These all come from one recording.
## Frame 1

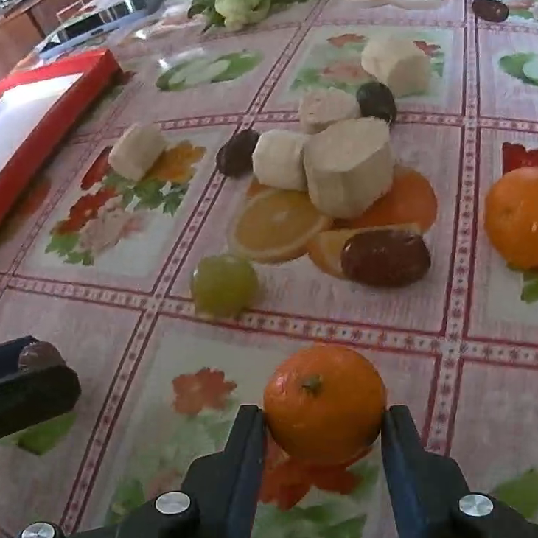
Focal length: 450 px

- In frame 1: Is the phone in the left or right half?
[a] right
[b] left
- b
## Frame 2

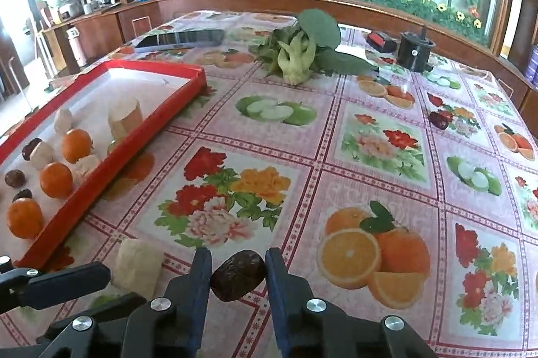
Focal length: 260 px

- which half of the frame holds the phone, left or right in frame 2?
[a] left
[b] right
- a
